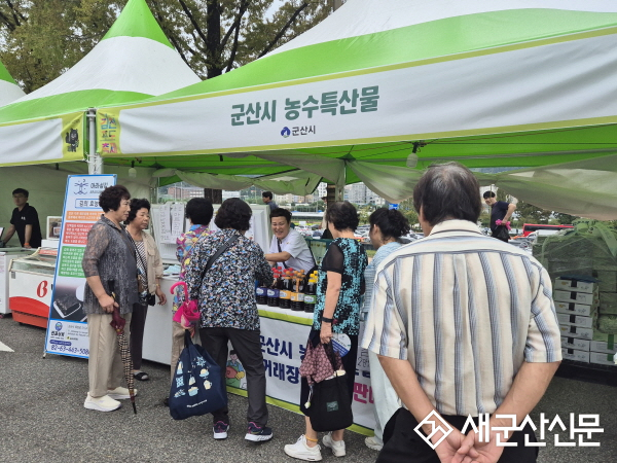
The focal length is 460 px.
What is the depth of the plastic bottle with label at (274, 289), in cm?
350.6
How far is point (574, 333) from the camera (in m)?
4.18
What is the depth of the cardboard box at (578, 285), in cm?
416.8
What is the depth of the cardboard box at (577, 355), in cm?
418.4
